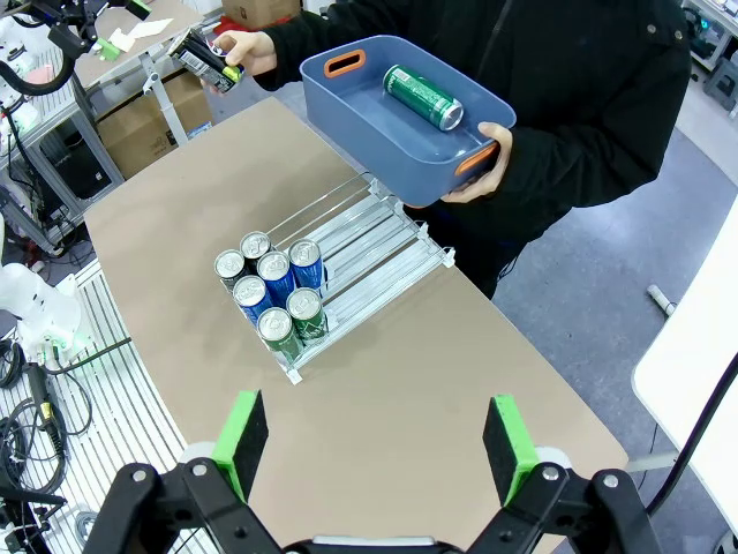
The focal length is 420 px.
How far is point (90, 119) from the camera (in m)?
1.545
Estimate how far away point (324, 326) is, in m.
0.674
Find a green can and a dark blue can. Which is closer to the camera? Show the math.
Green can: at (431, 103), depth: about 56.8 cm
Dark blue can: at (306, 259), depth: about 64.2 cm
Compare the depths: 56.8 < 64.2
Closer to the camera: green can
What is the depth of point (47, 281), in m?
1.750
